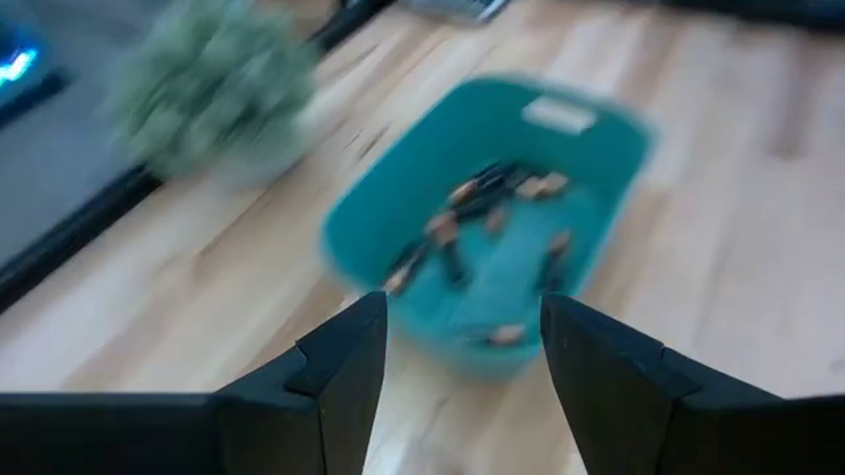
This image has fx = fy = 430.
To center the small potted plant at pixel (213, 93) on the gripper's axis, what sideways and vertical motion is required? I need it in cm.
Left 15.9 cm / up 5.2 cm.
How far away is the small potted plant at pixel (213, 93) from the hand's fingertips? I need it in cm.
About 27.2 cm.
